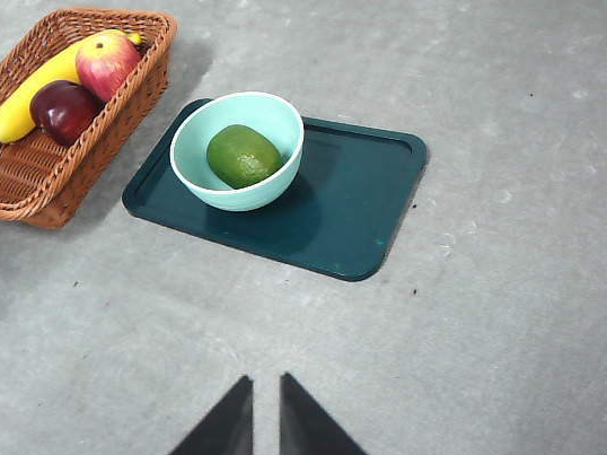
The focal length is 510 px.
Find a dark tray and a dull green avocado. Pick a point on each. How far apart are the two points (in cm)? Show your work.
Dark tray: pixel (334, 222), depth ~ 44.7 cm
Dull green avocado: pixel (244, 157), depth ~ 43.8 cm
Offset in the image plane ~ 9.7 cm
Depth offset = 44.7 - 43.8 = 0.9 cm
Total distance = sqrt(offset in the image plane**2 + depth offset**2) = sqrt(9.7**2 + 0.9**2) = 9.7 cm
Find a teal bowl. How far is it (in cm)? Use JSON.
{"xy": [263, 112], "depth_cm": 47.2}
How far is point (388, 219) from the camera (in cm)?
43.2
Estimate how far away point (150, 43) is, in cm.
57.7
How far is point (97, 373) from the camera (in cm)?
41.7
